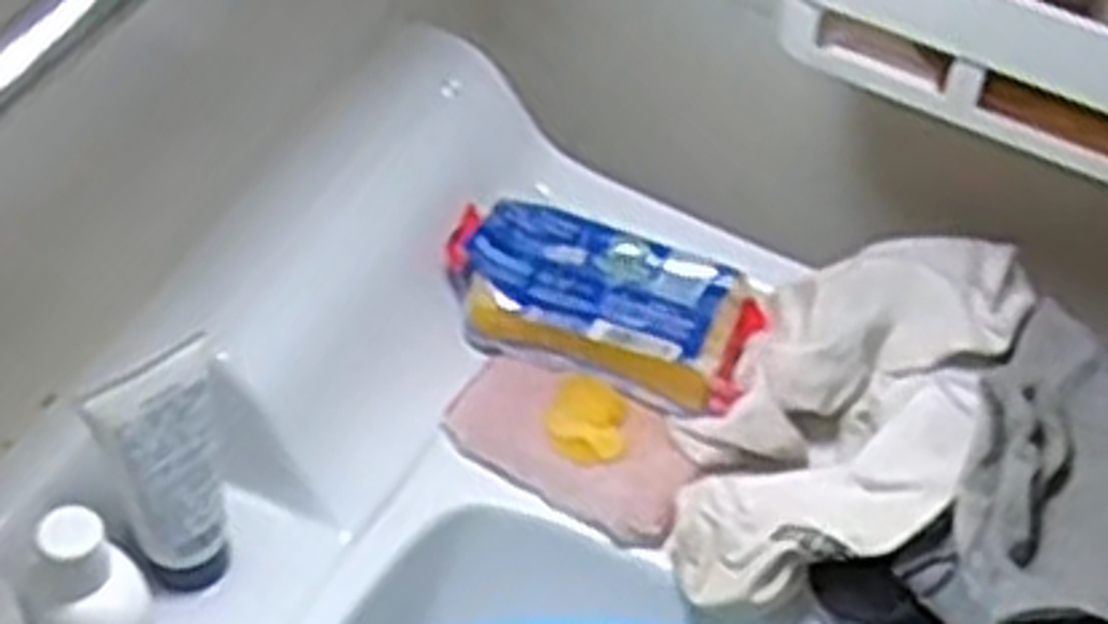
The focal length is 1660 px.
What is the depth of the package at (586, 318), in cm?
74.8
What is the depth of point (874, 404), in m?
0.69
